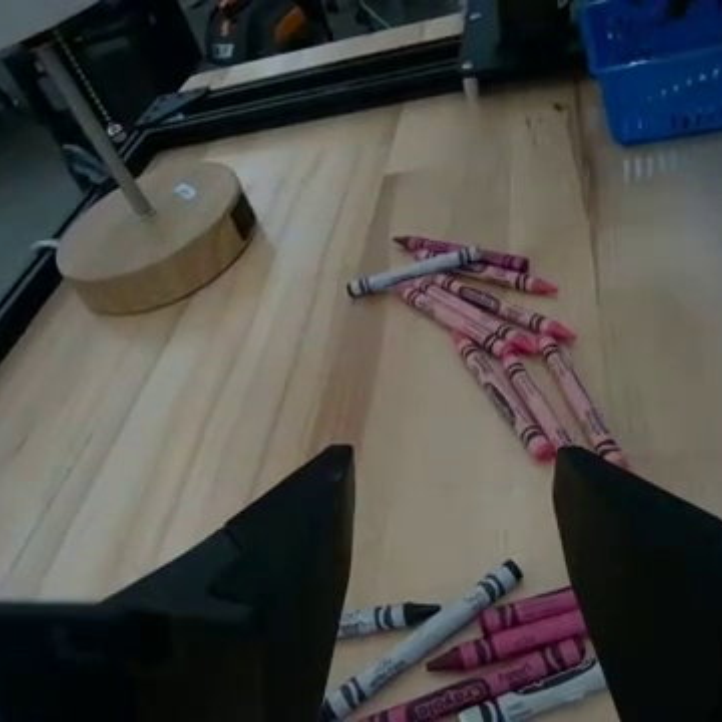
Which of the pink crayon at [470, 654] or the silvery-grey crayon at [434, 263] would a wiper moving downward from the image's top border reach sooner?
the silvery-grey crayon
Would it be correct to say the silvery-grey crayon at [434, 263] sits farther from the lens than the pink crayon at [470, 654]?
yes
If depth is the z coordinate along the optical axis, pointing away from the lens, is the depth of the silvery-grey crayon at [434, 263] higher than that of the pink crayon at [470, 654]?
yes
